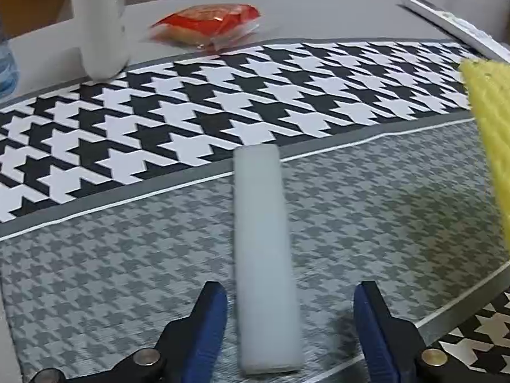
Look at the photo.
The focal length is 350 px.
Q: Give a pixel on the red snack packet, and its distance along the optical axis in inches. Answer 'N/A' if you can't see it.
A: column 207, row 23, 10 in
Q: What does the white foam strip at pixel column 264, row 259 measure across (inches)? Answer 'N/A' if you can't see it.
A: 1 in
